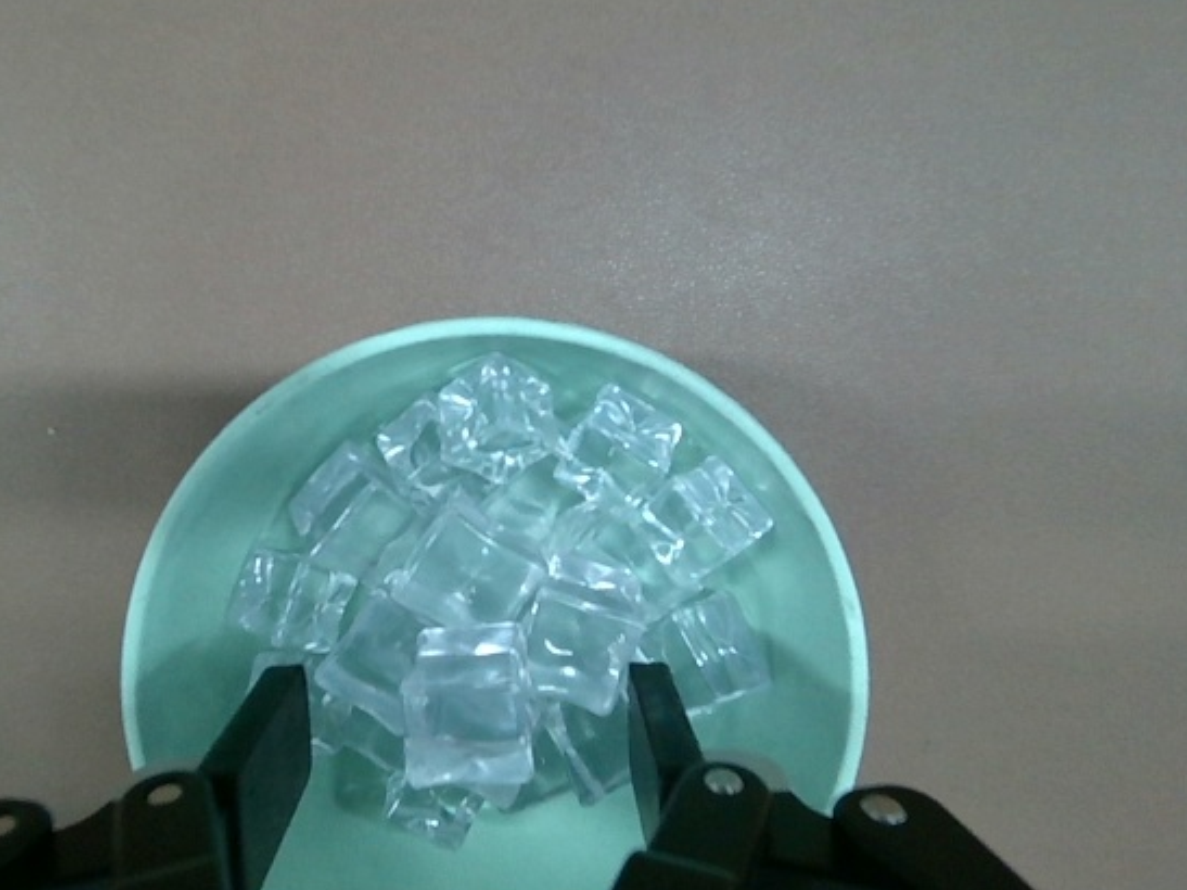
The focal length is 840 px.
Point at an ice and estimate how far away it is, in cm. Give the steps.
Position in the image: (500, 426)
Endpoints: (439, 417), (554, 417)
Size in the image = 554 − 439 = 115 px
Actual size ≈ 2.4 cm
Distance from the camera = focal length × actual size ÷ size in the image = 840 × 2.4 ÷ 115 = 17.5 cm
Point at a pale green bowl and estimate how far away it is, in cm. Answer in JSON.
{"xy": [547, 858], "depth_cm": 17.9}
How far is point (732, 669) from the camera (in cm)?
17.2
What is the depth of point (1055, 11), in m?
0.19
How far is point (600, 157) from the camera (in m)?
0.20
